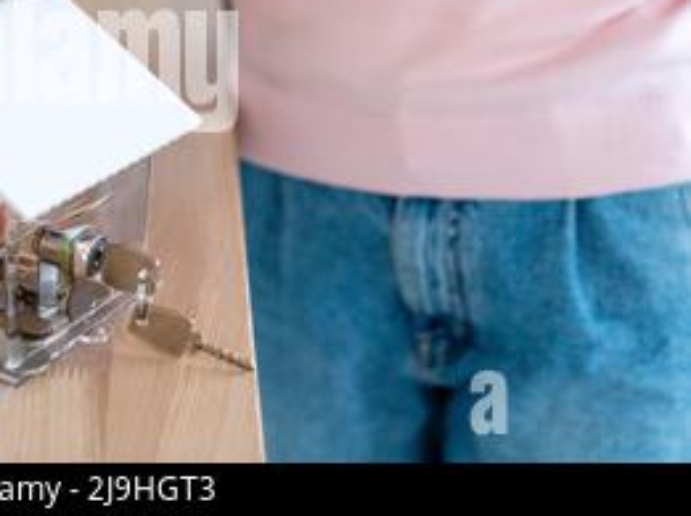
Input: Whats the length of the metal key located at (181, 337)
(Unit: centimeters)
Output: approx. 5.2 centimetres
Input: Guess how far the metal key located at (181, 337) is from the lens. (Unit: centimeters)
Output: approx. 105.6 centimetres
